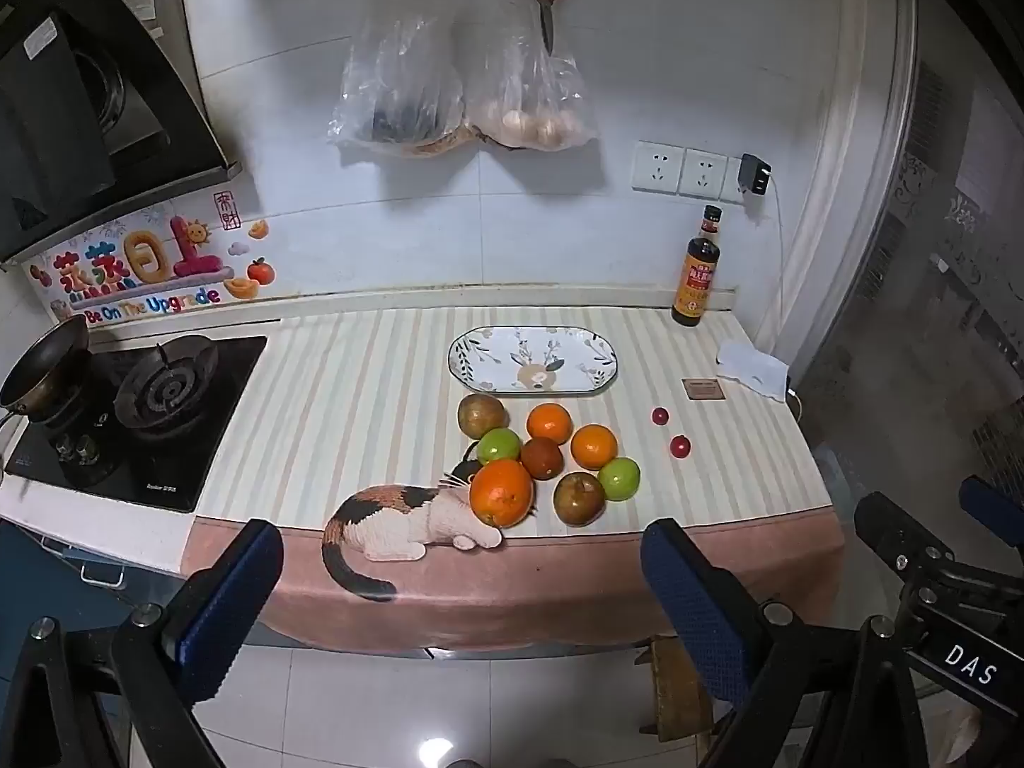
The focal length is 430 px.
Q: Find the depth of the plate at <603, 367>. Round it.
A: 67 cm.
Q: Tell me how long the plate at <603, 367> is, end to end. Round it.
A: 28 cm.
